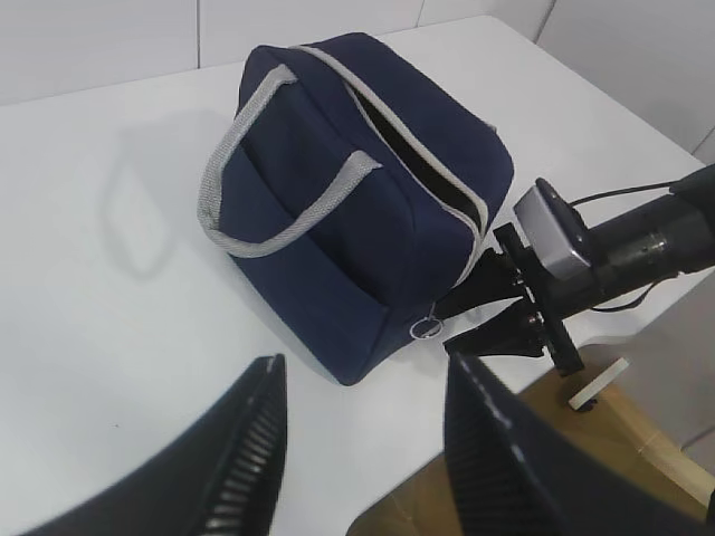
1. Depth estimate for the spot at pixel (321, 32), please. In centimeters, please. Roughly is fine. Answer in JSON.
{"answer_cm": 84}
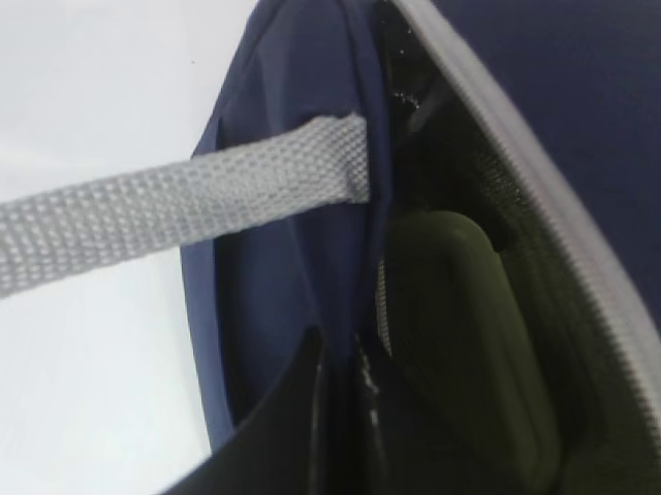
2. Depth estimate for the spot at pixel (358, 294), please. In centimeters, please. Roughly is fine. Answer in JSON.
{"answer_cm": 11}
